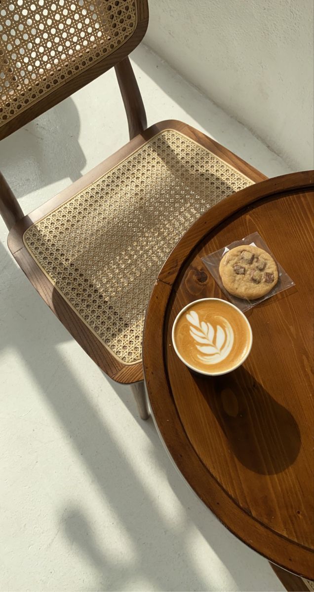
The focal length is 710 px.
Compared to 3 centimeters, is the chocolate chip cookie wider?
yes

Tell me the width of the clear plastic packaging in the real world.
9.4 centimeters

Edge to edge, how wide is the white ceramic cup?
9.2 centimeters

